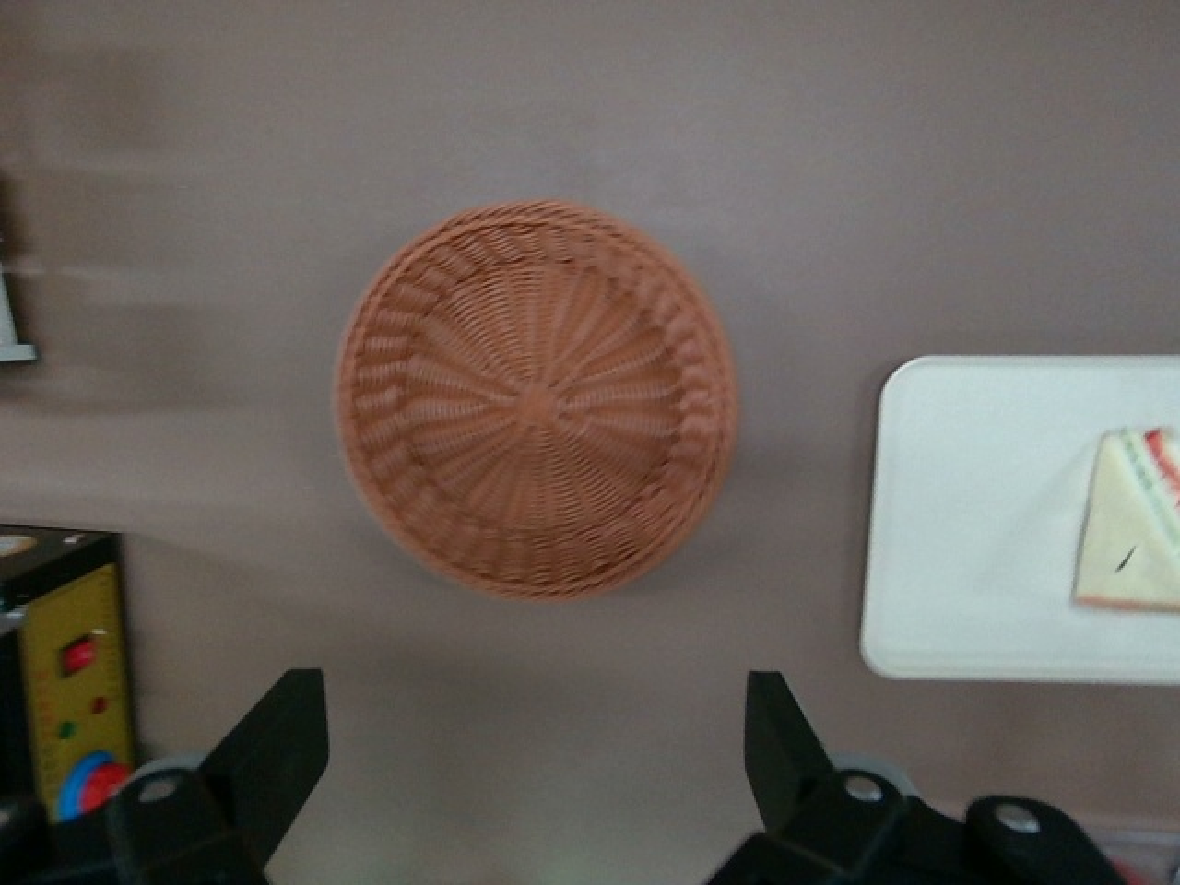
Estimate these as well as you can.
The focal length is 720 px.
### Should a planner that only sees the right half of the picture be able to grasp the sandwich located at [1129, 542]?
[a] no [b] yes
b

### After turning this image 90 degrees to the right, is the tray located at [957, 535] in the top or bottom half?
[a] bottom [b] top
a

